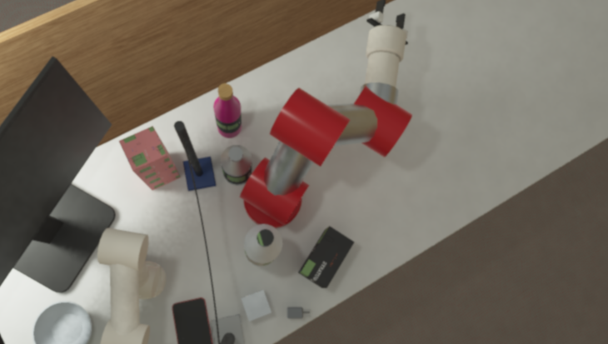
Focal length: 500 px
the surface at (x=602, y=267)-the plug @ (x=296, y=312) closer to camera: the plug @ (x=296, y=312)
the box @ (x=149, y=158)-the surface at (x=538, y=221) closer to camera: the box @ (x=149, y=158)
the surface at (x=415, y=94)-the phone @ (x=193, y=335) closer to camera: the phone @ (x=193, y=335)
